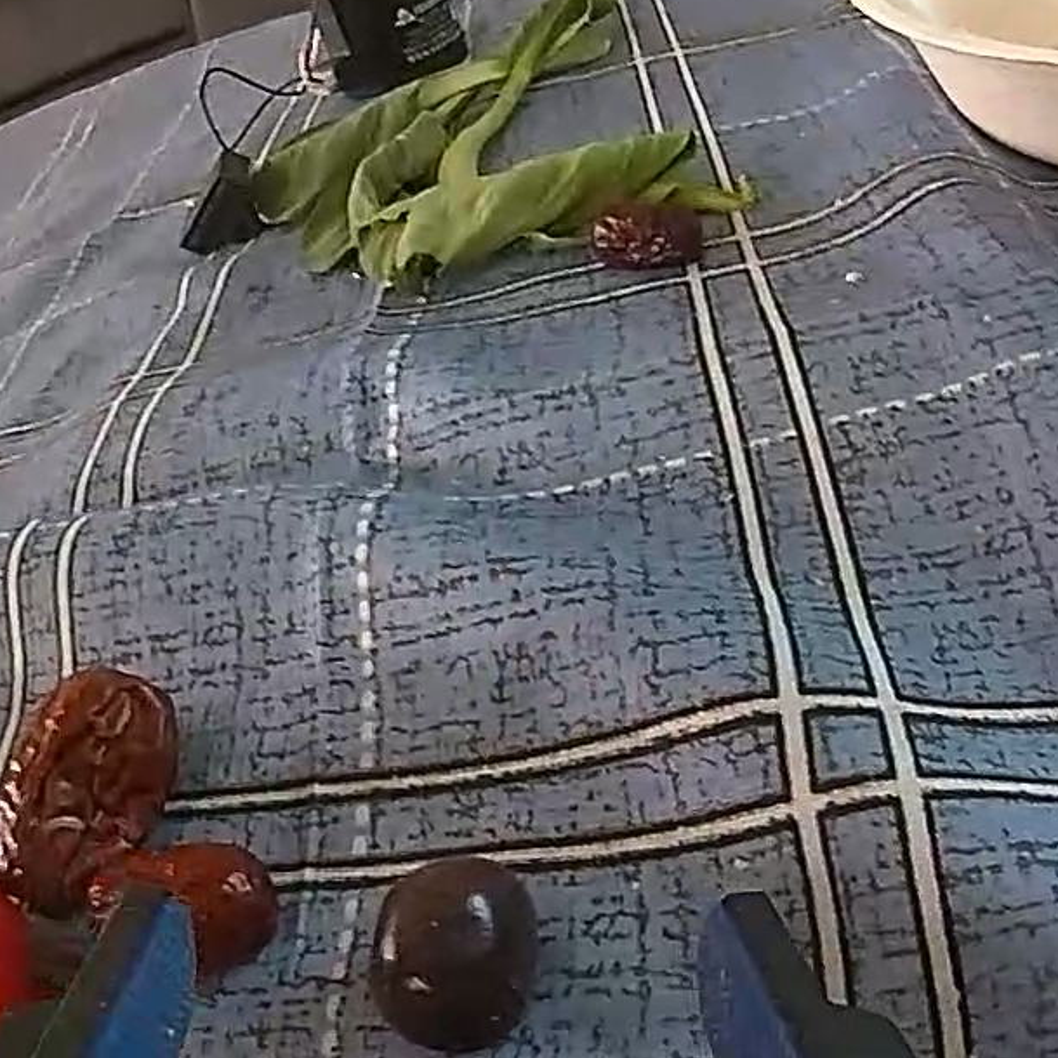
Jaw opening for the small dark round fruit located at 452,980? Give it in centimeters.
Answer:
~2.0 centimeters
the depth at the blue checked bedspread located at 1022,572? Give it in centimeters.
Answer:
~15.3 centimeters
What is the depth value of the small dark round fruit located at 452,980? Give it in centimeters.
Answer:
~12.8 centimeters
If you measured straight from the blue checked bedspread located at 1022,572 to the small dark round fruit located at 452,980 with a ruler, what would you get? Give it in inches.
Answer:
~4.3 inches
